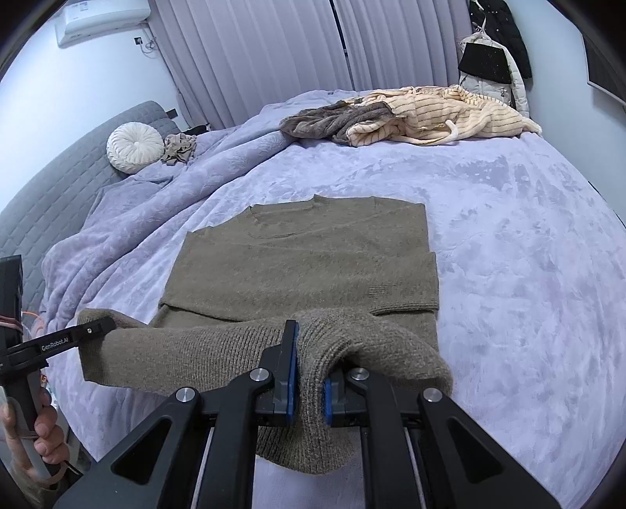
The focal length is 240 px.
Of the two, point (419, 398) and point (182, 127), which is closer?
point (419, 398)

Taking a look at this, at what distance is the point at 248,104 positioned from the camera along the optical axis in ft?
5.246

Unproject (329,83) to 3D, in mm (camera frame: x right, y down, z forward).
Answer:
(164, -1340, 1379)

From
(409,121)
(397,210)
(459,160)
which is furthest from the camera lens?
(409,121)

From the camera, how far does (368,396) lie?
0.068 m

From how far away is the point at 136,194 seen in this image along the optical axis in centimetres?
84.7

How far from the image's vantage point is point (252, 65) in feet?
4.354

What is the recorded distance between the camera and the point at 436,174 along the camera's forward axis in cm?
38.6

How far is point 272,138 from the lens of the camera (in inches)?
26.68

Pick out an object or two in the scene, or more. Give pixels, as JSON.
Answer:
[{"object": "bed", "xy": [527, 250]}]

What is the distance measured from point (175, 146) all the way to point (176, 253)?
100.7 centimetres

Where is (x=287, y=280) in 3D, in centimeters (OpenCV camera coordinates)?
(-2.6, 1.8, 31.3)

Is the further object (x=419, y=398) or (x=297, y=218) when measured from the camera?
(x=297, y=218)

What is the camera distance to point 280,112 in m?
1.061

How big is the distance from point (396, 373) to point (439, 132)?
65.5cm

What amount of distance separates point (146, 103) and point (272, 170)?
5.108 ft

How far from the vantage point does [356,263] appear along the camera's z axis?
30.3 centimetres

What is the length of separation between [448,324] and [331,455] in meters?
0.193
